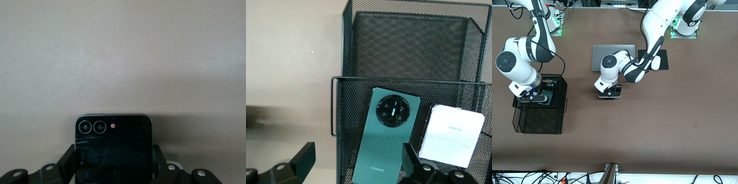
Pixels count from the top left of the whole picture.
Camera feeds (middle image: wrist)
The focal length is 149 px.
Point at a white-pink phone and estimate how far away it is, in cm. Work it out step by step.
Position in the image: (451, 135)
Edges: (445, 163), (458, 108)
Size in pixels = sqrt((458 - 445)^2 + (163 - 108)^2) = 57 px
Physical size: about 8.4 cm
Depth = focal length * physical size / size in pixels = 149 * 8.4 / 57 = 22.0 cm
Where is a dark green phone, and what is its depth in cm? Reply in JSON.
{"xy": [384, 142], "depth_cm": 21.7}
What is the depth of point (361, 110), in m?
0.226
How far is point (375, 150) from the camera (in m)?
0.219
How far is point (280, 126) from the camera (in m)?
0.360
